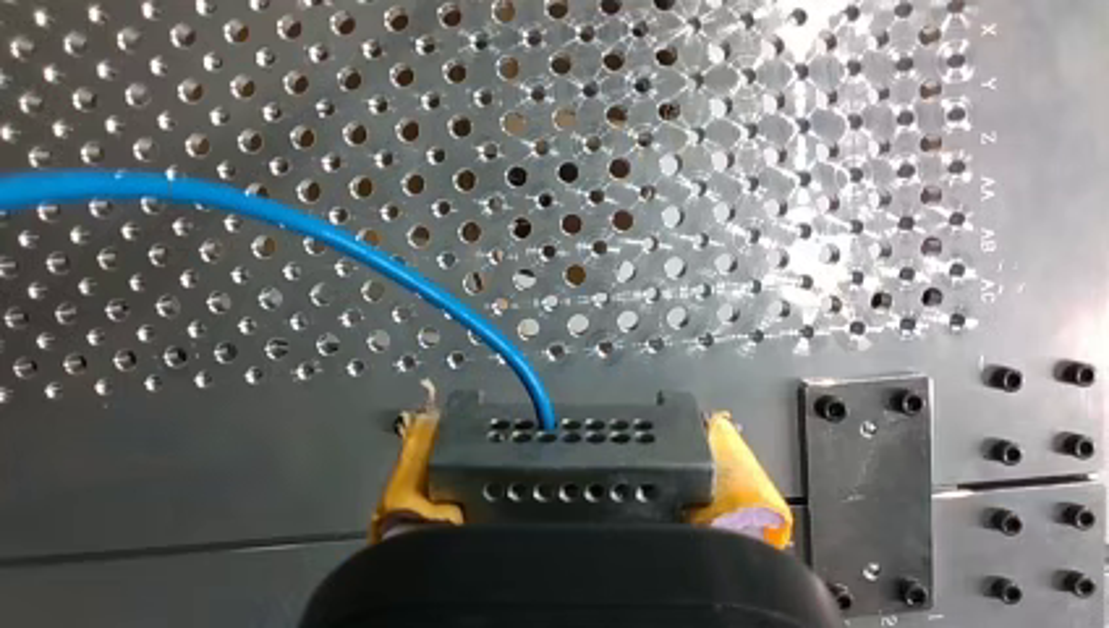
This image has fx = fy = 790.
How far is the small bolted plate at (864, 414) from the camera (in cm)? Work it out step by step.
Real size ~ 4.9 cm
Opposite edges: (806, 494), (929, 494)
Size in the image = 929 - 806 = 123 px
Distance = focal length * real size / size in the image = 790 * 4.9 / 123 = 31.5 cm
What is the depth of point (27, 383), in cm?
31.3
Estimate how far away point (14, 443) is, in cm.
31.7
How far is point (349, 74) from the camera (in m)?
0.301
